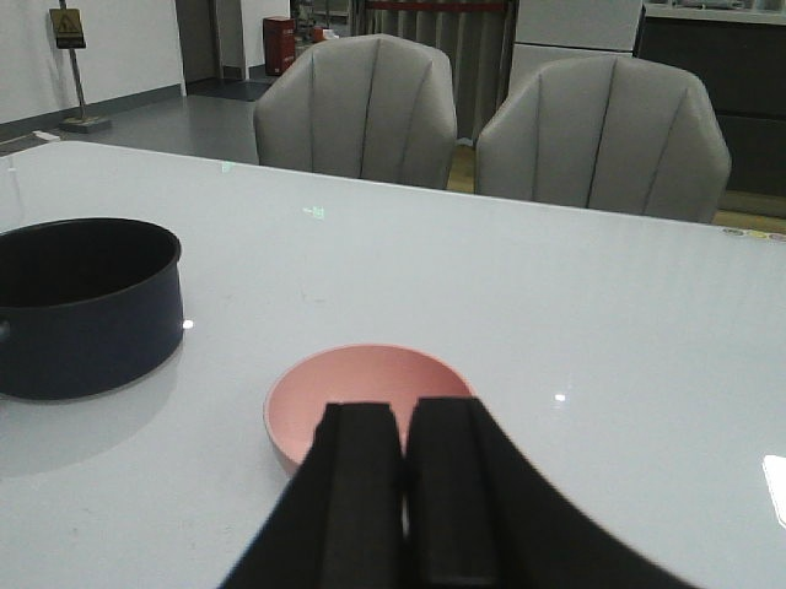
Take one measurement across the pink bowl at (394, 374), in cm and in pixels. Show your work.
Real size: about 13.6 cm
Edge pixels: (266, 423), (458, 375)
Size in pixels = sqrt((458 - 266)^2 + (423 - 375)^2) = 198 px
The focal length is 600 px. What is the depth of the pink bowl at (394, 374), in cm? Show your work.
Depth = focal length * real size / size in pixels = 600 * 13.6 / 198 = 41.2 cm
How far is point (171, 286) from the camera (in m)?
0.490
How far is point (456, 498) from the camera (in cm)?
8.8
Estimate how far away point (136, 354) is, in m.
0.477
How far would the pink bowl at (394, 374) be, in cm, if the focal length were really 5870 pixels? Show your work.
Depth = focal length * real size / size in pixels = 5870 * 13.6 / 198 = 403.2 cm
